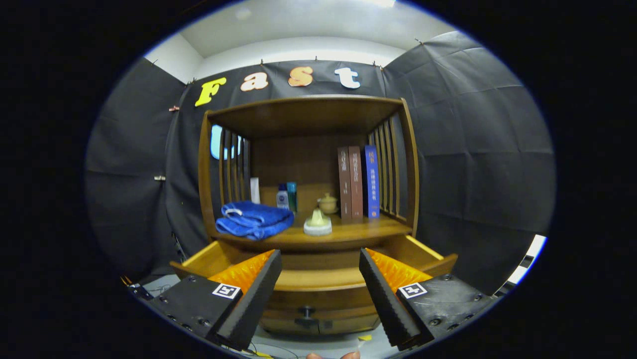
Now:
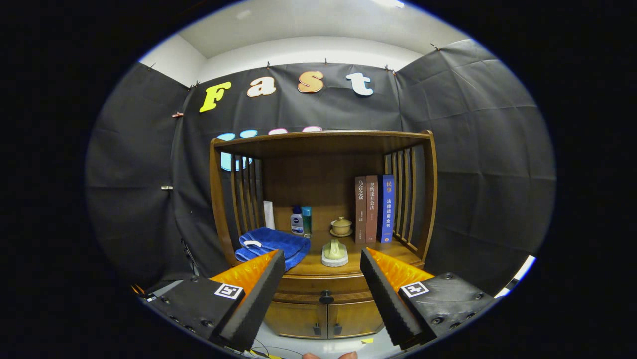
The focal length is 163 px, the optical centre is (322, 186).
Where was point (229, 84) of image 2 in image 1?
[224, 79]
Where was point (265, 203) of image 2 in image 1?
[252, 180]
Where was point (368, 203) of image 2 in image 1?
[352, 174]
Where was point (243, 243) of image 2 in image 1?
[224, 212]
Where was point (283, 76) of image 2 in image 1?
[275, 71]
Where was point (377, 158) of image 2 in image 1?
[361, 138]
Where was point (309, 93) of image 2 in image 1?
[299, 87]
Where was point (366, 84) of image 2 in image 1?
[353, 78]
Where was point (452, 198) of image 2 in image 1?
[442, 180]
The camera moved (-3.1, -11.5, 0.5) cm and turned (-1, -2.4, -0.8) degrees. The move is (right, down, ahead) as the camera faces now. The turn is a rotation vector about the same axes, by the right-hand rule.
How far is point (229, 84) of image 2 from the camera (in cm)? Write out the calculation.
In image 1: (224, 79)
Lens distortion: too large to triangulate
Estimated depth ≈ 94.9 cm
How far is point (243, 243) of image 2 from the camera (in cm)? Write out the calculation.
In image 1: (224, 212)
Lens distortion: too large to triangulate
Estimated depth ≈ 40.4 cm
